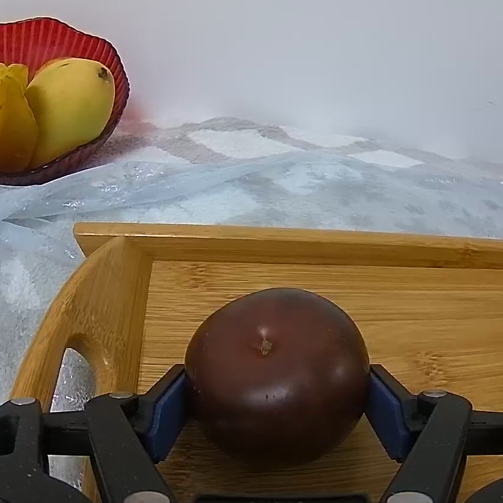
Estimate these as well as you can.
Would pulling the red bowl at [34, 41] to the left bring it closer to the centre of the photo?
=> No.
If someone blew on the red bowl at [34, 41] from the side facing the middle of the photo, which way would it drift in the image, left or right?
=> Left.
